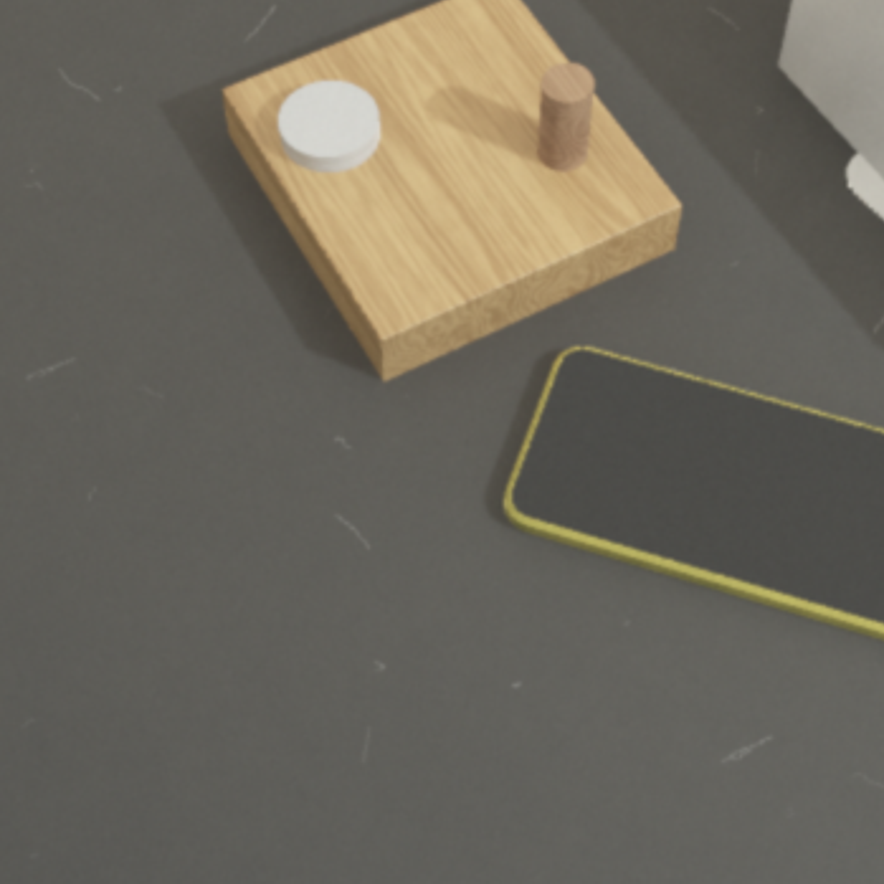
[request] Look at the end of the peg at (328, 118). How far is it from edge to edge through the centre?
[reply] 1.5 inches.
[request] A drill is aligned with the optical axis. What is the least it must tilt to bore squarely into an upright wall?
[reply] 59 degrees.
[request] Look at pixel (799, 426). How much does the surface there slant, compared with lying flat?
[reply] 0 degrees.
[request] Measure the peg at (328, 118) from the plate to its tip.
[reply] 0.3 inches.
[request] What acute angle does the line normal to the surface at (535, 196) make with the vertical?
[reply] 0 degrees.
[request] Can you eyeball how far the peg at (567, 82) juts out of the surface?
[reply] 1.5 inches.
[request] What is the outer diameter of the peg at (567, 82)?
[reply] 0.7 inches.
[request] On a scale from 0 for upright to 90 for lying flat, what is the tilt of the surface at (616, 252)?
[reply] 0 degrees.
